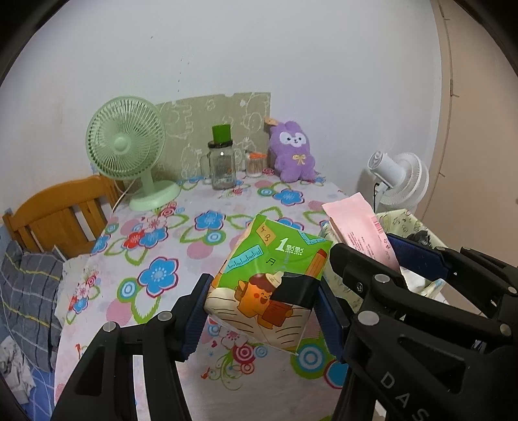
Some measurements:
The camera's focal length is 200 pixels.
In the real world, how wide is the colourful packet at [259, 294]? A rough figure will do.
54 mm.
depth from camera for the pink tissue pack at [353, 220]
A rough figure will do.
118 mm.
Camera distance of the colourful packet at [259, 294]? A rough figure will do.
100 mm.
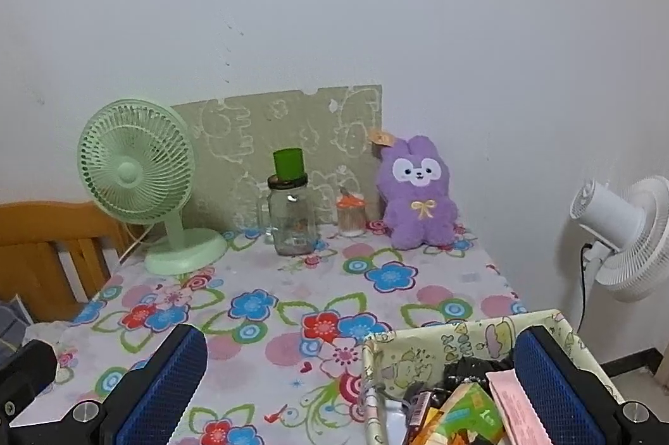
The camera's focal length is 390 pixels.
In the real world, how wide is the purple plush toy at [413, 179]? A rough figure will do.
120 mm.
depth from camera for the fabric basket at [395, 359]
A rough figure will do.
342 mm.
Camera distance of the white fan at [642, 230]? A rough figure will do.
651 mm.
